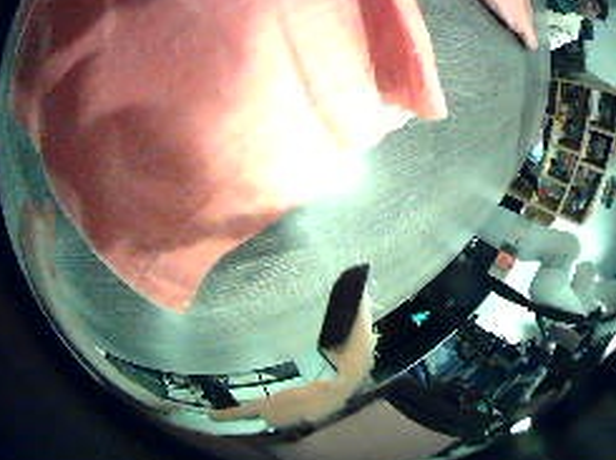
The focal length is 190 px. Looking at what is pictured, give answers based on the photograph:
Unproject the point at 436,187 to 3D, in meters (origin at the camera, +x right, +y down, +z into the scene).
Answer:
(0.087, -0.022, 0.112)

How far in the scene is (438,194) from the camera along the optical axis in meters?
0.119

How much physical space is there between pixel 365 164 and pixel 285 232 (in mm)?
46

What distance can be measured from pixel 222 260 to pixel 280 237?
0.091 feet

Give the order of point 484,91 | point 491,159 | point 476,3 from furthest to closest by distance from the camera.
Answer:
point 491,159 → point 484,91 → point 476,3

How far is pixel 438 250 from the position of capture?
183 millimetres

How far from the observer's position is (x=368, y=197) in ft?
0.299

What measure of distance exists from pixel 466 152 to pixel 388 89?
0.361ft

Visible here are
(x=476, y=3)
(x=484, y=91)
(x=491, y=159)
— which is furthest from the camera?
(x=491, y=159)

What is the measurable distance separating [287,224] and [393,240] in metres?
0.077

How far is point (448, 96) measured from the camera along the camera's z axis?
6.9 cm

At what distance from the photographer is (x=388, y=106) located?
5.5cm

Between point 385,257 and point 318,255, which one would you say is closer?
point 318,255

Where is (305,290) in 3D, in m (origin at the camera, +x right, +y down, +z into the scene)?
(-0.002, 0.037, 0.122)

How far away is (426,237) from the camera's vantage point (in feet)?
0.486

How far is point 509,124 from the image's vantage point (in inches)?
4.80

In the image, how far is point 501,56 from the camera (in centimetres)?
6.0

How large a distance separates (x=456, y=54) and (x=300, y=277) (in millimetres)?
156

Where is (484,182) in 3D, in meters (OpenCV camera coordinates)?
(0.190, -0.030, 0.154)

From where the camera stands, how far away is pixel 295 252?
3.81 inches

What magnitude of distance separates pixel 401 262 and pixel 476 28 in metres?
0.187

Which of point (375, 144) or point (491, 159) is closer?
point (375, 144)

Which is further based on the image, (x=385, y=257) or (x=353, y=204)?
(x=385, y=257)
